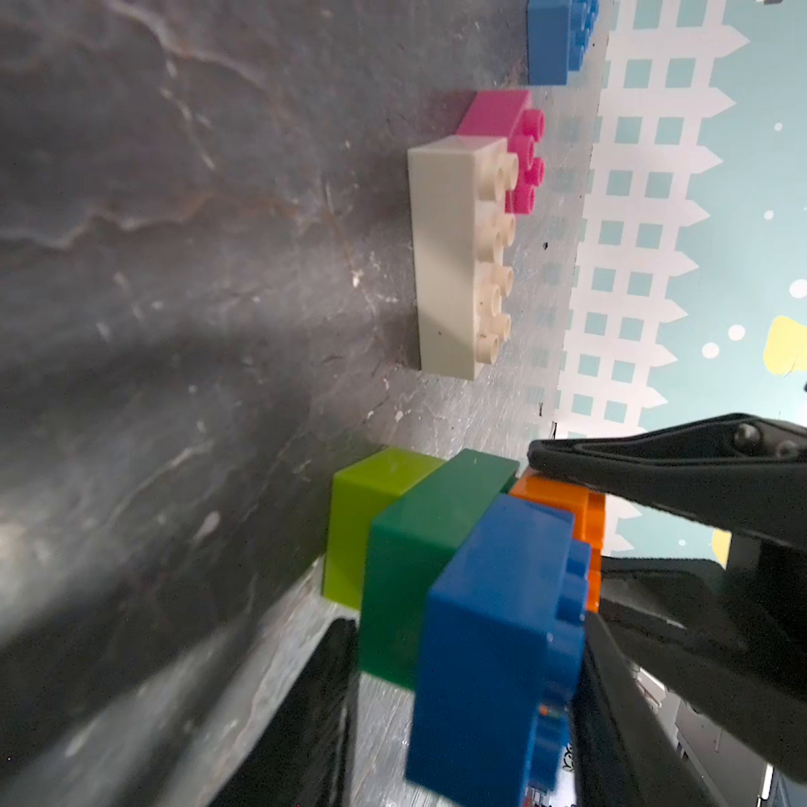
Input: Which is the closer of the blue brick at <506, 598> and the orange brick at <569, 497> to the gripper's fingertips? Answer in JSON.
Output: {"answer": "blue brick"}
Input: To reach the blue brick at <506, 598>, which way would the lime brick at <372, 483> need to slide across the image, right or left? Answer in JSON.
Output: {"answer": "right"}
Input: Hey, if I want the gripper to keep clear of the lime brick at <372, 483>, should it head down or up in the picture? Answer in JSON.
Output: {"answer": "down"}
